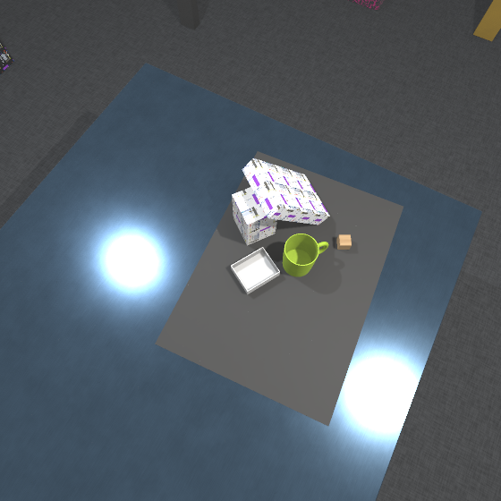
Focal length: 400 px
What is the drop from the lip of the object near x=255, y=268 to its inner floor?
Approximately 2.3 cm.
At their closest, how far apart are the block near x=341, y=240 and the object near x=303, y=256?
Approximately 3.8 cm.
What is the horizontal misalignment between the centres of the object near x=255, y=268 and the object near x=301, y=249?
Approximately 10.6 cm.
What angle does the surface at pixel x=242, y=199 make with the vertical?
Approximately 90 deg.
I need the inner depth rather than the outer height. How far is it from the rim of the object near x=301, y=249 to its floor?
Approximately 8.4 cm.
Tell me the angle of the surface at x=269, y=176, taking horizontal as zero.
Approximately 46 deg.
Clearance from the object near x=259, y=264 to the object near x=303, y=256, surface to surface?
Approximately 1.7 cm.
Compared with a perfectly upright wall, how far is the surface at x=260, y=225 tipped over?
Approximately 0 deg.
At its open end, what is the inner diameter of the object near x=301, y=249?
Approximately 7.5 cm.
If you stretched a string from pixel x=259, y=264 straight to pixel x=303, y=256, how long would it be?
Approximately 11.0 cm.
